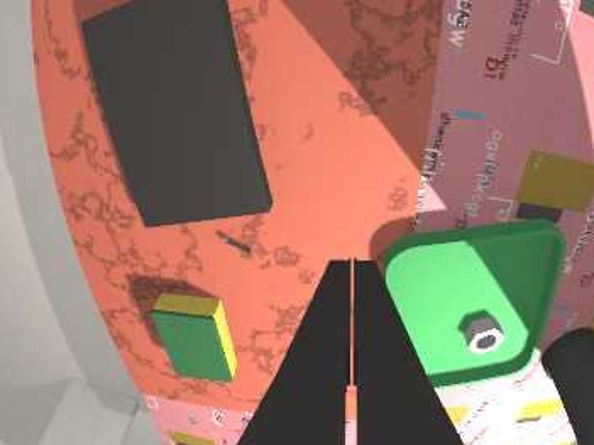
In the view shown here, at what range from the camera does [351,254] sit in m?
0.35

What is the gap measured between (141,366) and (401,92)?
49.7 centimetres

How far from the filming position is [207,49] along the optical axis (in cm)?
24.9

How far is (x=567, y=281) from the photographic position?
349 millimetres

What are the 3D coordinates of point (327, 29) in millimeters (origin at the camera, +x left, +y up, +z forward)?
(-19, 141, 251)

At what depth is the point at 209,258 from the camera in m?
0.37

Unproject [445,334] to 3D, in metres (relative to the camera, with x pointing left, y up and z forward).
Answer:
(-0.165, -0.130, 0.394)

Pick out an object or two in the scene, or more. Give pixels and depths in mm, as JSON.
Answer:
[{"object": "nut", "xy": [479, 330], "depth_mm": 365}, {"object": "sponge", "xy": [195, 337], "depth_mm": 392}, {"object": "box", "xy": [178, 105], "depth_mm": 274}, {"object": "tray", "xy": [476, 293], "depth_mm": 359}]

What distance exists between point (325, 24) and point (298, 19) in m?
0.02

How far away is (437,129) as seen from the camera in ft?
0.93

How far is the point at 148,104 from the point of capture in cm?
27.6

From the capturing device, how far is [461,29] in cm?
23.8

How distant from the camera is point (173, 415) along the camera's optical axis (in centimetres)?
57.6
